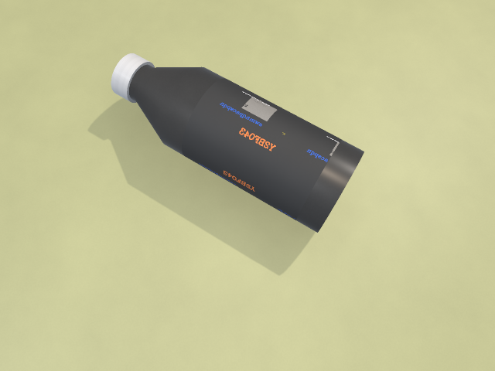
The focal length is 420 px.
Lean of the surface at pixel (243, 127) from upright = 75°
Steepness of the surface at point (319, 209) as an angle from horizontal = 55°
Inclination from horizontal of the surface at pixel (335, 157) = 8°
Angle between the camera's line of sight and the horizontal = 67°
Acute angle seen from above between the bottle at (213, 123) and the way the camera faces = 63°
